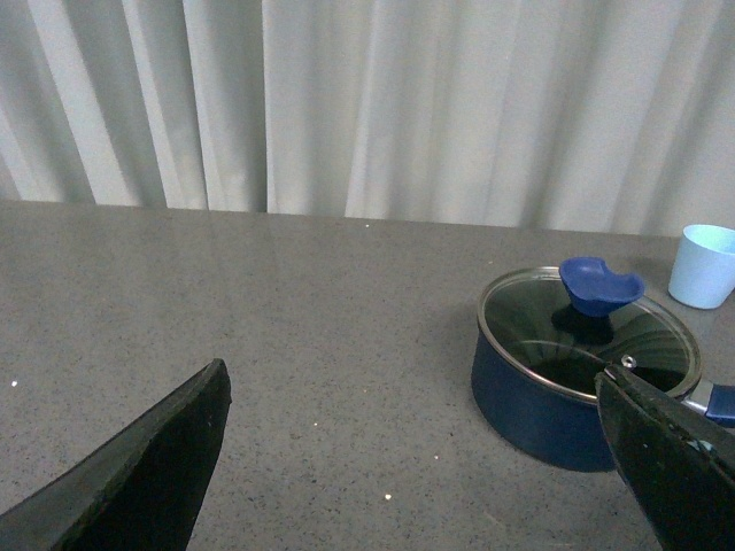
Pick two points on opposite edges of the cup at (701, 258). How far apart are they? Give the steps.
True span: about 10.2 cm
Endpoints: (701, 225), (701, 308)
Span in pixels = 308 - 225 = 83 px
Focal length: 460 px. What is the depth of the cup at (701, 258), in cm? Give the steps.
Distance from the camera = focal length * true span / span in pixels = 460 * 10.2 / 83 = 56.5 cm
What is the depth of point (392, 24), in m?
0.585
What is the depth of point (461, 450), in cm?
37.0
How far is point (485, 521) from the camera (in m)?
0.320
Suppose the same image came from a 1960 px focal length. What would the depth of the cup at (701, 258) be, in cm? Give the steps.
Distance from the camera = focal length * true span / span in pixels = 1960 * 10.2 / 83 = 240.9 cm
